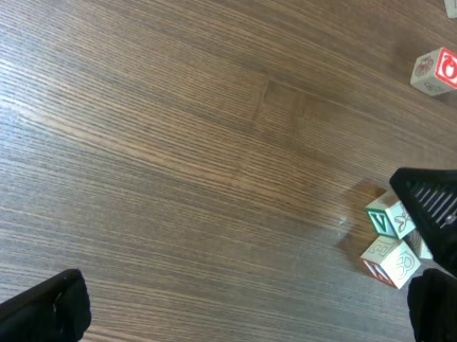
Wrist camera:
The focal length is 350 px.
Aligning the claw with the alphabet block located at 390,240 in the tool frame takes 4.6 in right and 4.5 in down.
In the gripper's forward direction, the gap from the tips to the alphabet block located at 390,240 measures 6.4 in.
